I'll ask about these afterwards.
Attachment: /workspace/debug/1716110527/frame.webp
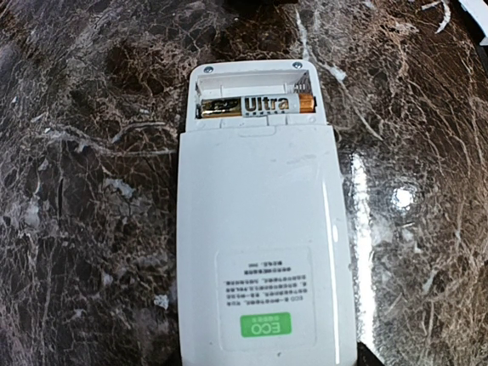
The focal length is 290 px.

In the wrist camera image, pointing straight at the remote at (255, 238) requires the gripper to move up.
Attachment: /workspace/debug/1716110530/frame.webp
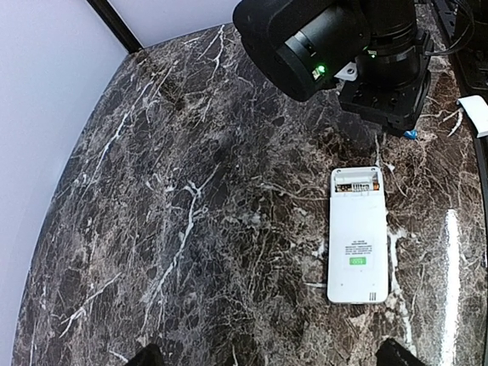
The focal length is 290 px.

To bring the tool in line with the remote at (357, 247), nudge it right.
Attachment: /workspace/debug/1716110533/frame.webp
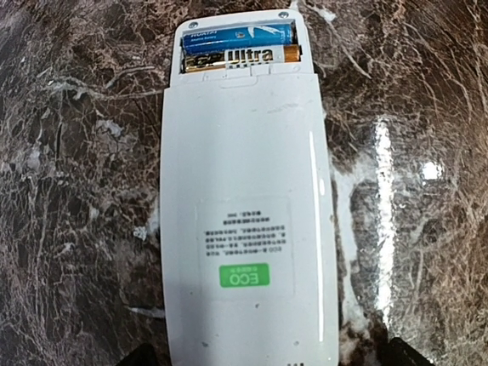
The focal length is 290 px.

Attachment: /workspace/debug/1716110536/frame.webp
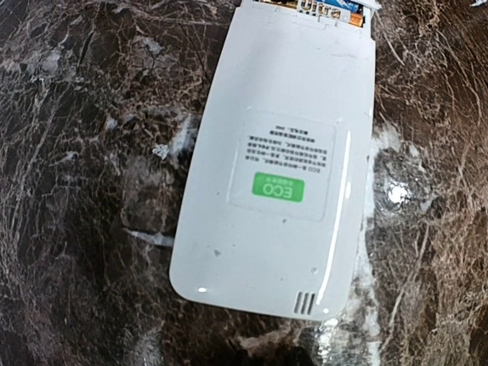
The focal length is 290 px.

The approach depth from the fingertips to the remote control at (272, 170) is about 0.02 m.
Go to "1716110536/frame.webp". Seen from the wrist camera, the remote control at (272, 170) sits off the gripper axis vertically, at 0.06 m up.
